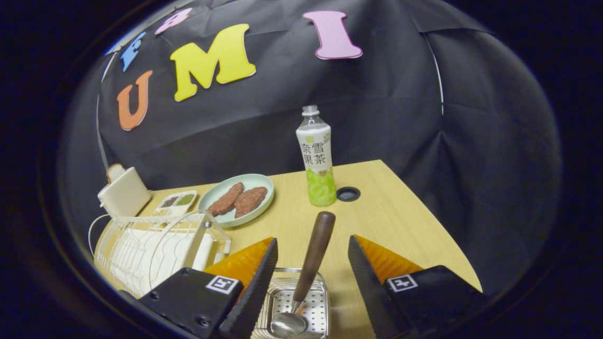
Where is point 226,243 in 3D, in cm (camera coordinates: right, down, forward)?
(-13.7, 15.1, 25.5)

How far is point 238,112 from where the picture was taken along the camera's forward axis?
52.0 centimetres

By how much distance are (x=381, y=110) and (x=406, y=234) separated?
478mm

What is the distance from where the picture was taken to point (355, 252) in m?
0.121

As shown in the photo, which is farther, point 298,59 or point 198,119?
point 198,119

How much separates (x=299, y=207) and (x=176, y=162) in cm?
60.0

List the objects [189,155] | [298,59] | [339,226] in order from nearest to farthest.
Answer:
[339,226] < [298,59] < [189,155]

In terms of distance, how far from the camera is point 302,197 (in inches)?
15.25

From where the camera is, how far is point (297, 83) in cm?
48.1

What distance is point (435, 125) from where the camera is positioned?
1.679 feet

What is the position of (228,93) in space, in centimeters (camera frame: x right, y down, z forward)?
(-25.3, -29.6, 48.8)

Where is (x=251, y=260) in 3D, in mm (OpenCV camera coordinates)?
(-38, 76, 104)

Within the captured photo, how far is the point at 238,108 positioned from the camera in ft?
1.684

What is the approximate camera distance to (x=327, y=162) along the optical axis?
0.290 meters

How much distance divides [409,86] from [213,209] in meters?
0.769

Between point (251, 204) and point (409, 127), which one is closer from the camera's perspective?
point (251, 204)

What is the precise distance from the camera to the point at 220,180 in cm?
62.7

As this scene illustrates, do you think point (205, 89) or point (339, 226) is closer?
point (339, 226)

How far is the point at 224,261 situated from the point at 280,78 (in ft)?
1.836

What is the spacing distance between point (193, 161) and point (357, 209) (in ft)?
2.071

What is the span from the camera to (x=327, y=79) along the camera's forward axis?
47.3 cm

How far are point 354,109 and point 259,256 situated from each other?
0.551m

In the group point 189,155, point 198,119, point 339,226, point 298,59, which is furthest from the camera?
point 189,155
